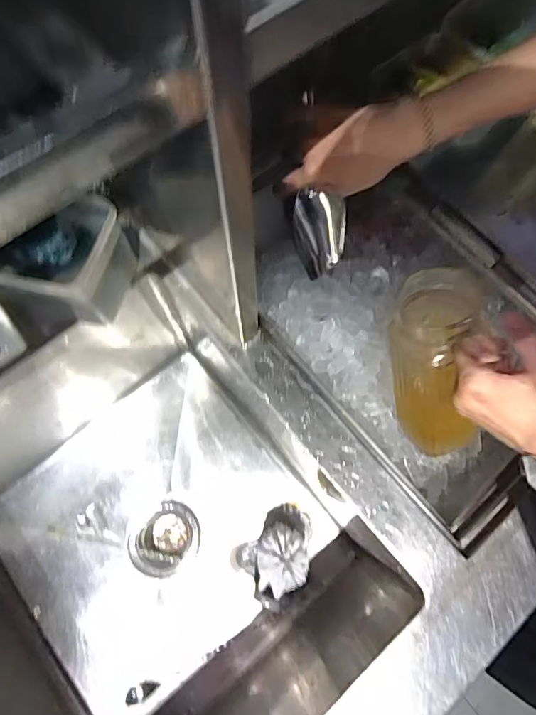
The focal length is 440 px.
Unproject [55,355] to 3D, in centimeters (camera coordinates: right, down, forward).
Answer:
(-24.8, -0.3, 52.2)

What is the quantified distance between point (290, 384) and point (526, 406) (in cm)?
22.7

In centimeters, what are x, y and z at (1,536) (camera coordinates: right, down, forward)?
(-41.7, 27.8, 71.5)

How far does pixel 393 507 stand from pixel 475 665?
0.15 metres

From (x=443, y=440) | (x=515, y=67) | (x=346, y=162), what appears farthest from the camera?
(x=443, y=440)

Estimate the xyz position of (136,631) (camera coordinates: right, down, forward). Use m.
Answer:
(-0.197, 0.409, 0.688)

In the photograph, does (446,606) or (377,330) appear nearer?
(446,606)

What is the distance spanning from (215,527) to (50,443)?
30.6 centimetres

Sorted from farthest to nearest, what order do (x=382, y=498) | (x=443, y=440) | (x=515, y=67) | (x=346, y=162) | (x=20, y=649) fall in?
(x=20, y=649) > (x=443, y=440) > (x=382, y=498) > (x=346, y=162) > (x=515, y=67)

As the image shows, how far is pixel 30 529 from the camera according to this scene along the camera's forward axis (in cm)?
71.8

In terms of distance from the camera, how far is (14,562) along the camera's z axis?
70.9 cm

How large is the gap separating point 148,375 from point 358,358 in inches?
14.22

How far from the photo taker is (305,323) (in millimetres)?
747

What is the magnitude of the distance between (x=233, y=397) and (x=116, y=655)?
1.347ft

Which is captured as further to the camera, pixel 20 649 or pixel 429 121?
pixel 20 649

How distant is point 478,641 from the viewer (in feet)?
1.35

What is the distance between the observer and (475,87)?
1.125 ft

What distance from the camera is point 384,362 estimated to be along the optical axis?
2.228 feet

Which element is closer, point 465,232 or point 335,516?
point 465,232

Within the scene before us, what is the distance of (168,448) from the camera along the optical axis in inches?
30.20

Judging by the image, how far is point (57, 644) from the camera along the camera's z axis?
2.228ft

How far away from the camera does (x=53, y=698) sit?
2.088ft

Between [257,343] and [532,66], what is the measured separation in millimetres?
343
